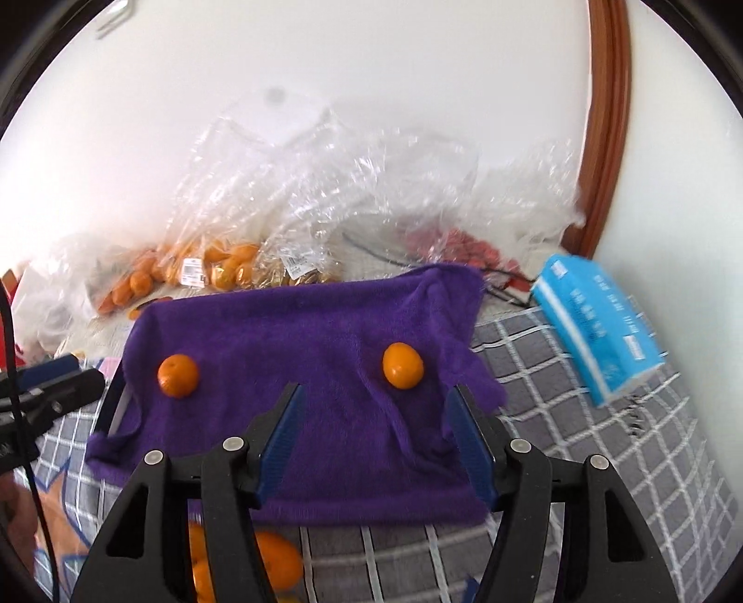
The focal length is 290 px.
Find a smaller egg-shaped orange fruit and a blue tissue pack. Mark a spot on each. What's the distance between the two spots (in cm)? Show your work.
Smaller egg-shaped orange fruit: pixel (400, 361), depth ≈ 21.7 cm
Blue tissue pack: pixel (615, 352), depth ≈ 17.5 cm
Gap in the image plane ≈ 18.0 cm
Depth gap = 21.7 - 17.5 = 4.2 cm
Straight-line distance = sqrt(gap in the image plane^2 + depth gap^2) = sqrt(18.0^2 + 4.2^2) = 18.5 cm
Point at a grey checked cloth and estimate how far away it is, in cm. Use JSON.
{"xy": [398, 555], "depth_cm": 13.4}
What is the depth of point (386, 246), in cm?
29.9
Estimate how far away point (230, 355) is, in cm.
25.0
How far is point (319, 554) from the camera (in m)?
0.136
